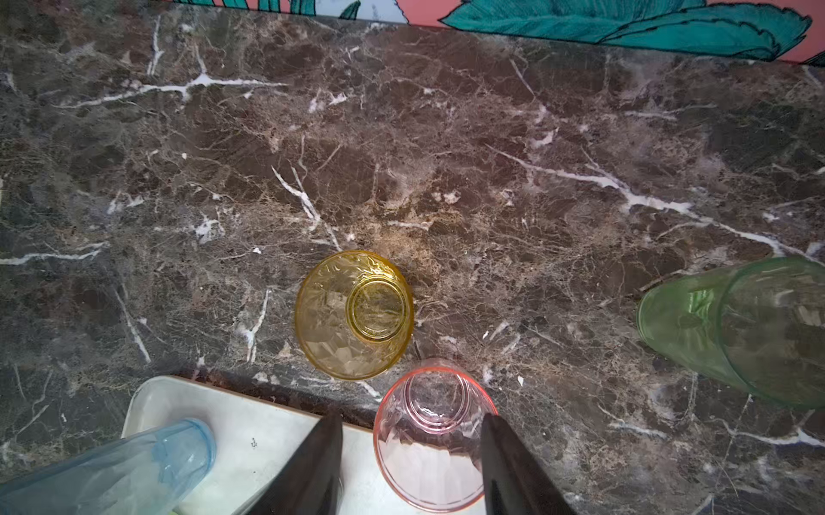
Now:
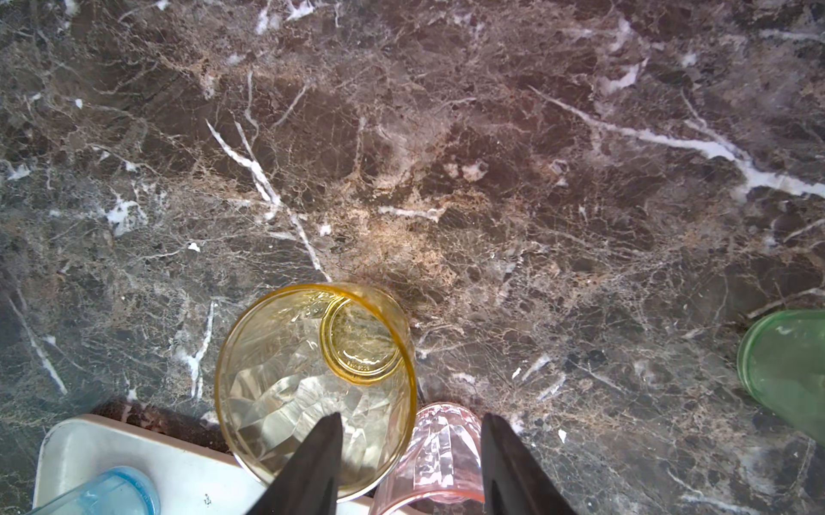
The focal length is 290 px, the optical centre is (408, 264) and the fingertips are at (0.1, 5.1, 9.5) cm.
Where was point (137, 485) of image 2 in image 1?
[201, 429]
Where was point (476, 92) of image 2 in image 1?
[451, 148]
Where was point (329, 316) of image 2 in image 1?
[352, 296]
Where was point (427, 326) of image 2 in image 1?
[421, 303]
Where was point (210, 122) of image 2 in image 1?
[274, 167]
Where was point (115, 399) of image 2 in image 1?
[187, 365]
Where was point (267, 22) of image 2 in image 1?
[316, 106]
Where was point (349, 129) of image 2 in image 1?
[368, 171]
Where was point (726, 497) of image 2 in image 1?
[641, 423]
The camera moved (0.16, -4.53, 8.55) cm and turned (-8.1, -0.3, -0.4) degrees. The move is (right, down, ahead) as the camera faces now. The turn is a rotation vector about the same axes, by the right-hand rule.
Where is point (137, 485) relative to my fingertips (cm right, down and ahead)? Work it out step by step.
Match in image 1: (201, 429)
Lens distortion: small
Corrected for the turn = (201, 429) rotated by (8.1, 0.3, 0.4) degrees = (216, 377)
Parallax in y = 377 − 485 = -108 px
Pixels from centre = 377 − 264 = 113 px
Depth = (focal length × move down − pixels from centre × move ahead) / parallax = (290 × (-4.53) − 113 × 8.55) / (-108) = (-1313.7 − 966.15) / (-108) = -2279.85 / (-108) = 21.1 cm
Right of the camera ≈ -19.9 cm
Down from the camera ≈ 15.1 cm
From the fingertips = (right, down, depth) − fingertips = (-19.9, 15.1, 21.1) − (0.1, 5.1, 9.5) = (-20.0, 10.0, 11.6) cm
If I closed now, would that point be between the fingertips? no
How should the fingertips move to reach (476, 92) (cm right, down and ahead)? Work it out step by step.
Match in image 1: (451, 148)
Lens distortion: small, but non-square pixels can throw off triangulation
Depth by eye ≈ 19.2 cm
Right of the camera ≈ 4.5 cm
Down from the camera ≈ -10.7 cm
From the fingertips = (right, down, depth) − fingertips = (4.5, -10.7, 19.2) − (0.1, 5.1, 9.5) = (4.4, -15.8, 9.7) cm
If I closed now, would that point be between the fingertips? no
